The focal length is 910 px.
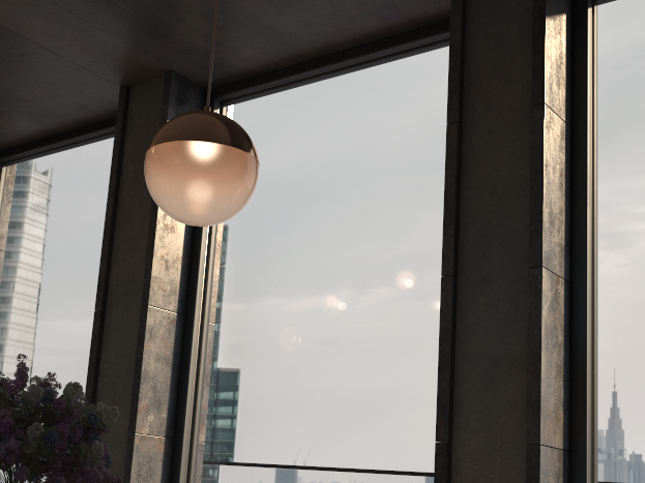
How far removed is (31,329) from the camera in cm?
520

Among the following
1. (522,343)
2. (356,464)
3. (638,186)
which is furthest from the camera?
(356,464)

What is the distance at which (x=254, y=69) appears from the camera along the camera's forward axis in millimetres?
4543

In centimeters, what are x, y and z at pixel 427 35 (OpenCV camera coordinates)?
(44, -88, 404)

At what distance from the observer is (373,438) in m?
3.71

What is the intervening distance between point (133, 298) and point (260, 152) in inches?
37.2

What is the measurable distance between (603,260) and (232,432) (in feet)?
5.92

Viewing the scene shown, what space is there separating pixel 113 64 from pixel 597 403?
2797mm

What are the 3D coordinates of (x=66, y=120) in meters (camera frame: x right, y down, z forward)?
(-1.49, -0.70, 5.27)

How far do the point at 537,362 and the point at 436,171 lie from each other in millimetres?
1081

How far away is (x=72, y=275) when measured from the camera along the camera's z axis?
5105 millimetres

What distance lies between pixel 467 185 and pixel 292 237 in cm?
104

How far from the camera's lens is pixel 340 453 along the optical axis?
3.78 m

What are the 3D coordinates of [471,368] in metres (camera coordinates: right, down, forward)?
(0.52, 0.45, 3.25)

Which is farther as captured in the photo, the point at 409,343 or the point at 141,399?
the point at 141,399

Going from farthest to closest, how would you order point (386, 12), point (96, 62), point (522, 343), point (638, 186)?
point (96, 62) → point (386, 12) → point (638, 186) → point (522, 343)

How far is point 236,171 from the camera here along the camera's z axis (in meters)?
1.83

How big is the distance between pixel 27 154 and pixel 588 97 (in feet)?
11.6

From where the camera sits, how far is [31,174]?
5588mm

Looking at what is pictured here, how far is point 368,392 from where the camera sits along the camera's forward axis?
3784mm

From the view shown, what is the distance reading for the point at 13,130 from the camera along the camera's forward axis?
5463 millimetres

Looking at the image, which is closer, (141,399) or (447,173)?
(447,173)

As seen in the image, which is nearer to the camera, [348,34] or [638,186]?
[638,186]
